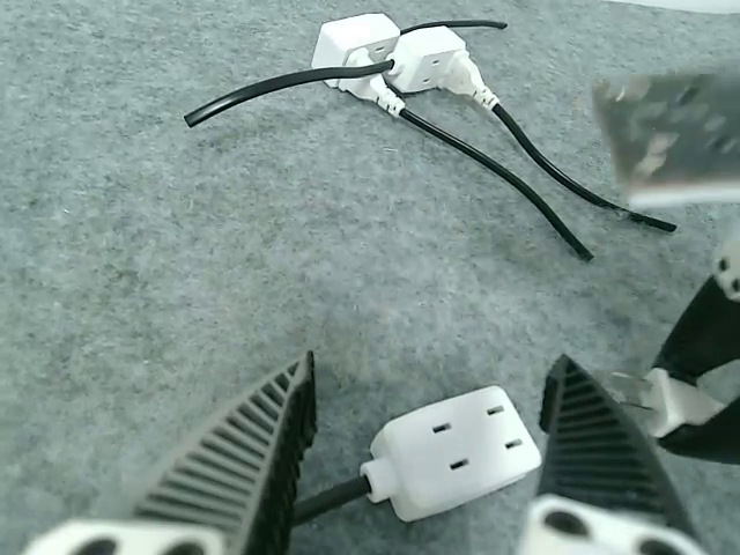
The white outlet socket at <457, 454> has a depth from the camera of 16.4cm.
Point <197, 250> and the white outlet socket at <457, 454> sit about 12.6cm from each other.
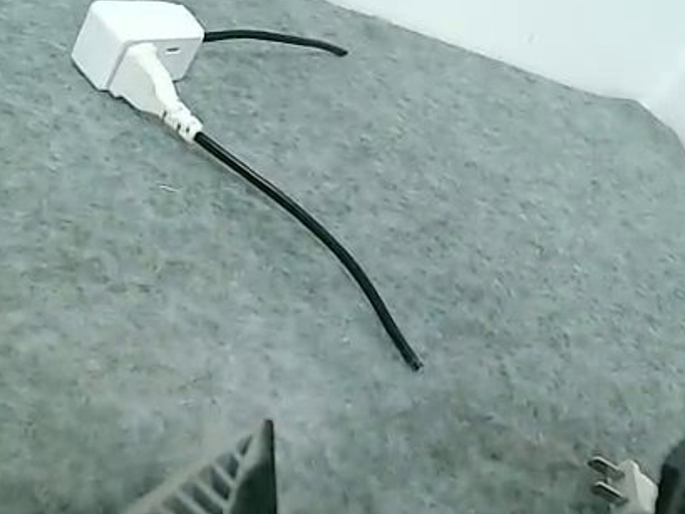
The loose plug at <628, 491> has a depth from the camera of 29.8cm.
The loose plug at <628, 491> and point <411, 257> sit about 13.6cm from each other.
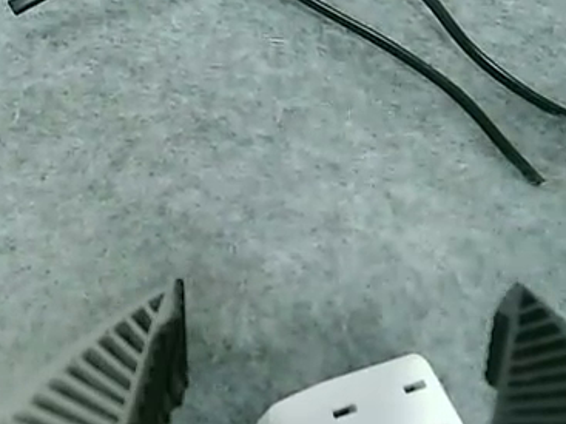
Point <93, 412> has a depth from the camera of 8.7cm.
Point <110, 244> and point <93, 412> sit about 12.1cm from each other.
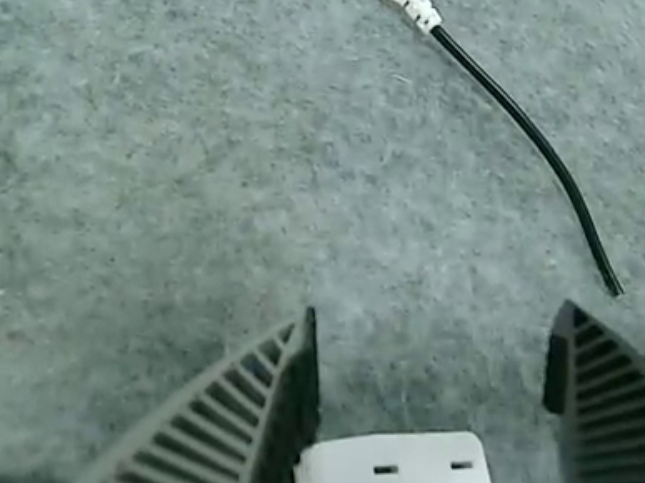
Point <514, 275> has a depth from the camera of 26.1cm.
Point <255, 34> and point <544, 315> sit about 14.1cm from each other.
